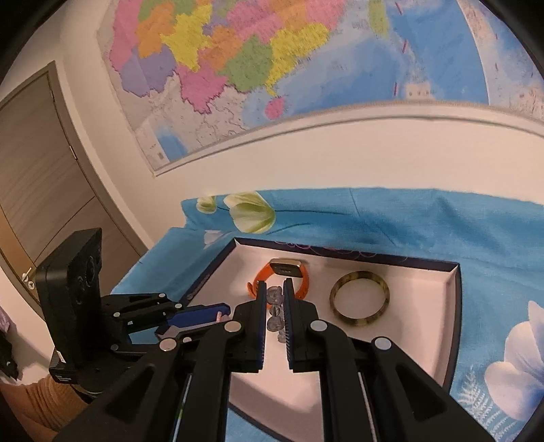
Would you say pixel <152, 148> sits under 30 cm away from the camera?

No.

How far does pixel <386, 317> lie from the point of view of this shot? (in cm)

The camera is 16.2 cm from pixel <386, 317>.

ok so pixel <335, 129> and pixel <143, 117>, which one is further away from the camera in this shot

Pixel <143, 117> is the farther one.

